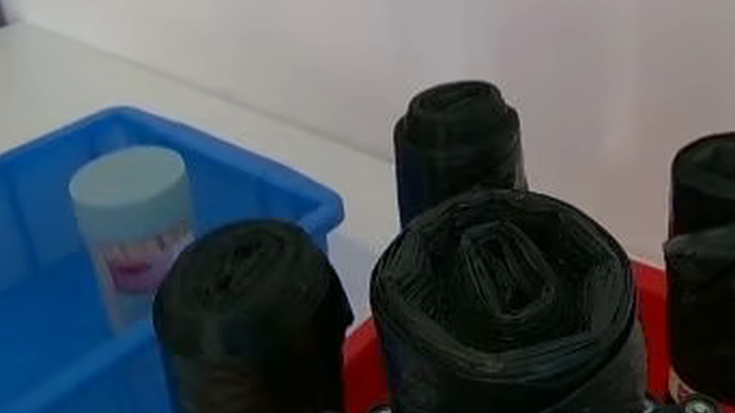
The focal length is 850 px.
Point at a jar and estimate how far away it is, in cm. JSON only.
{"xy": [132, 220], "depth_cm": 36.4}
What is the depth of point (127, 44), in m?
0.684
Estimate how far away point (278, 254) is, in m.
0.193
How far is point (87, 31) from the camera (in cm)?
71.2
